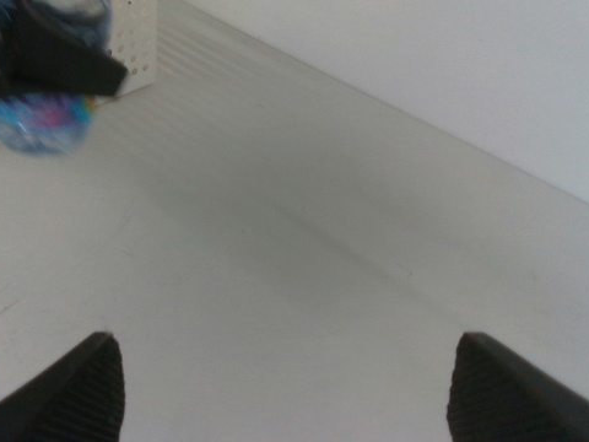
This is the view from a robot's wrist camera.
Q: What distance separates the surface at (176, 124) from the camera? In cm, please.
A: 59.4 centimeters
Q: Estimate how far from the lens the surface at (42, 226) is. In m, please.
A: 0.468 meters
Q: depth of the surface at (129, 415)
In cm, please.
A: 35.7 centimeters
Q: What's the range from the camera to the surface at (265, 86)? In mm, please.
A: 671 millimeters
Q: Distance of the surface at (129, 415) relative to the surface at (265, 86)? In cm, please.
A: 43.3 centimeters
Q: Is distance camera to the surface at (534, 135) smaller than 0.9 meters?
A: Yes
